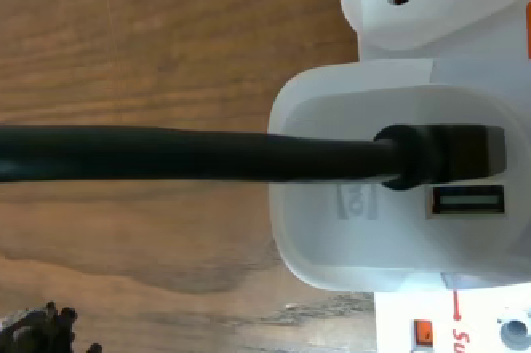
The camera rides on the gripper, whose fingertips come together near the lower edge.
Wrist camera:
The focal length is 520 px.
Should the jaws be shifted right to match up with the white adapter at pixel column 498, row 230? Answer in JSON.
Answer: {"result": true}
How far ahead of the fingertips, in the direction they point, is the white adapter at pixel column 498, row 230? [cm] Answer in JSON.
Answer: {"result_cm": 0.9}
